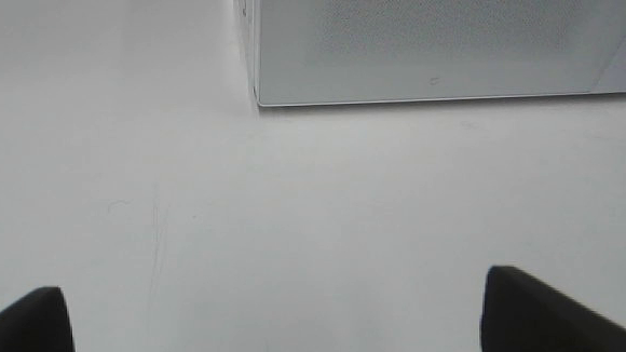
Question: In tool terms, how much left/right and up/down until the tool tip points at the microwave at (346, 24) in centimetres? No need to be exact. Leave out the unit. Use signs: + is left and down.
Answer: (-6, -4)

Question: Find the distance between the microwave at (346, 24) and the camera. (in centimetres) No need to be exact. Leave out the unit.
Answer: 46

